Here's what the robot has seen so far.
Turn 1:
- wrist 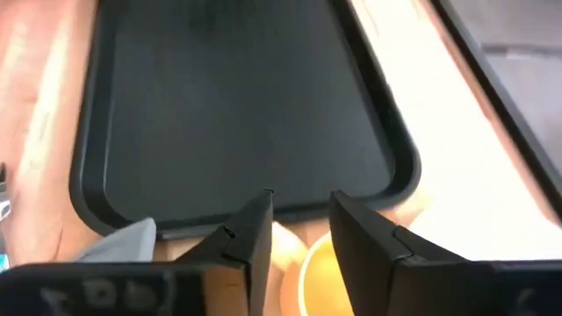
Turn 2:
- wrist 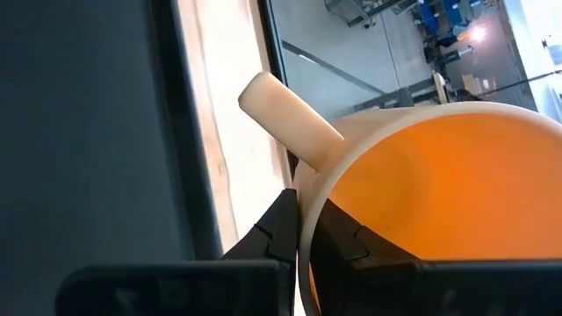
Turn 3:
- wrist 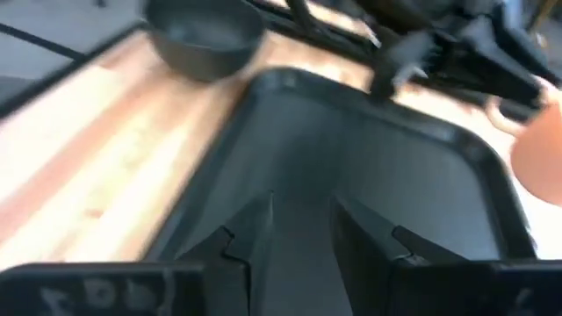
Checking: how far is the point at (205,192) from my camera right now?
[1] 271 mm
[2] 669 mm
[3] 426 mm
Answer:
[1]
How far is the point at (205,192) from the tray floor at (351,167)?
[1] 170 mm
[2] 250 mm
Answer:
[1]
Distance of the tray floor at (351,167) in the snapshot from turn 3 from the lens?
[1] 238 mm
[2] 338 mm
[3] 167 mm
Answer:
[2]
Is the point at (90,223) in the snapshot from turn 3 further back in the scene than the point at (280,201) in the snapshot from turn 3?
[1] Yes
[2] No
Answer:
[2]
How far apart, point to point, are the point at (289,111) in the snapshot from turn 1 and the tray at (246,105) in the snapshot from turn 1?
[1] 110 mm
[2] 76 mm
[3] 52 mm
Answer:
[3]
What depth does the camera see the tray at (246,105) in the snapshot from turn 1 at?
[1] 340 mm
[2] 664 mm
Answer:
[1]
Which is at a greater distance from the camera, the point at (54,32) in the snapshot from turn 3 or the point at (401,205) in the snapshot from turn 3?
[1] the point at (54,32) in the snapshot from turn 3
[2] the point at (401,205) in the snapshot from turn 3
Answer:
[1]
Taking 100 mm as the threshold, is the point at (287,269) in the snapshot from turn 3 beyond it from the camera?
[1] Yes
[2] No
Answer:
[1]
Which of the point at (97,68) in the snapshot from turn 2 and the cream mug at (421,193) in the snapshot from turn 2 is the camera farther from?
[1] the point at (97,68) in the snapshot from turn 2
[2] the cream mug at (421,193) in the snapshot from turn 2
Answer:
[1]
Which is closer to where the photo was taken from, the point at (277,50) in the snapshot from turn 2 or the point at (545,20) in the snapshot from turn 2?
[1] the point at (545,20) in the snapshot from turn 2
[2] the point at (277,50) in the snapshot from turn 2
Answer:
[2]
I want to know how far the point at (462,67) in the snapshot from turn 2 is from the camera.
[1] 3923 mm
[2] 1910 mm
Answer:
[1]
